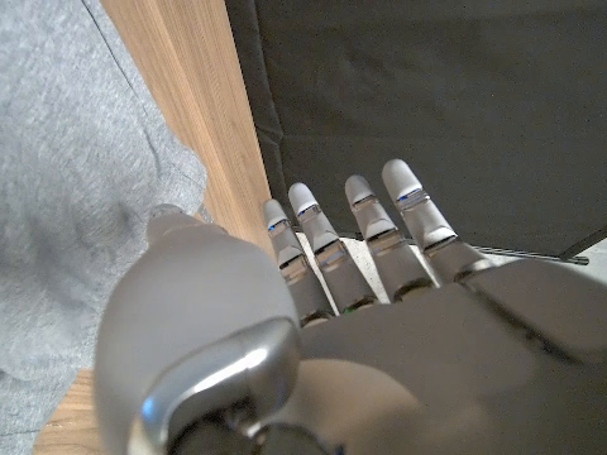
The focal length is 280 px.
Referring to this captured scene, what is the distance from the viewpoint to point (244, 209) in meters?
0.603

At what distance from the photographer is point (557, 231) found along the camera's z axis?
0.719 metres

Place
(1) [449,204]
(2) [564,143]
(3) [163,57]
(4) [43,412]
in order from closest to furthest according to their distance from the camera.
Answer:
(4) [43,412], (3) [163,57], (2) [564,143], (1) [449,204]

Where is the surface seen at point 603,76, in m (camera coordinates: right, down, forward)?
(0.409, -0.189, 0.425)

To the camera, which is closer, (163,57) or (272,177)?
(163,57)

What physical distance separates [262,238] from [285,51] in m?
0.414

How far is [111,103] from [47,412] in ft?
0.771

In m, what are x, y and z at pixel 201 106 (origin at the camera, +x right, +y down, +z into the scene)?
(-0.145, -0.156, 0.394)

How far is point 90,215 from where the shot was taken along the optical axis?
8.43 inches

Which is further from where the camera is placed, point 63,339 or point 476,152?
point 476,152

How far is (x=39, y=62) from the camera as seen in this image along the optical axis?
0.556 feet

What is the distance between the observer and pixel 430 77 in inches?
18.11

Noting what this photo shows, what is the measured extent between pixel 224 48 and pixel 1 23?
0.333m

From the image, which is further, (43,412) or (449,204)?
(449,204)

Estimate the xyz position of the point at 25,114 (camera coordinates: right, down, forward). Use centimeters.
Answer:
(-17.1, -6.4, 16.4)

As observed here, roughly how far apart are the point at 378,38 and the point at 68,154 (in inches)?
16.33

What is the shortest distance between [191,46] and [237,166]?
209mm

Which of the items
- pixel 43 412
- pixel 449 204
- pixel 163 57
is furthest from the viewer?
pixel 449 204

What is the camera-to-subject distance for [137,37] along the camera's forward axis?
26.9 centimetres

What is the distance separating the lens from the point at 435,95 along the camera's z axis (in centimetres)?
48.1

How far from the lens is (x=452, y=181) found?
0.635 metres

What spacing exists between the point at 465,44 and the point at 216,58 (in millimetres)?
354

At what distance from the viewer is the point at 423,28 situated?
40.8cm
